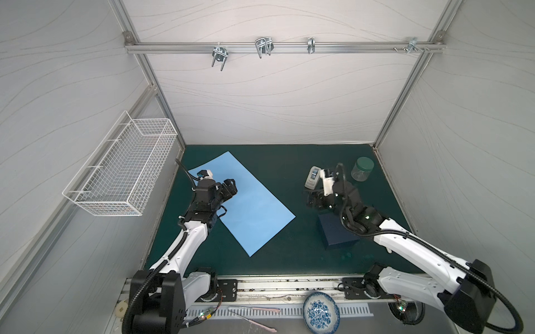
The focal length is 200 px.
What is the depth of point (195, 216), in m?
0.62
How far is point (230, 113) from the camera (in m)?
1.10
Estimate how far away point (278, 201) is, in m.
1.00
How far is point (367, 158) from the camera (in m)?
1.04
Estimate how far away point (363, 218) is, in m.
0.56
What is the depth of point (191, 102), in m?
1.04
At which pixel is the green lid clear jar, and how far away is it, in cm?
(361, 171), 102.8 cm
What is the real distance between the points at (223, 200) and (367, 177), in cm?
75.1
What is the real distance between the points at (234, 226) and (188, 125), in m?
0.64
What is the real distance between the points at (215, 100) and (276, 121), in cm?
34.5
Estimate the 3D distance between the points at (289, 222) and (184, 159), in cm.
72.6
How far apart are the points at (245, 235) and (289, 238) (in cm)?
19.3
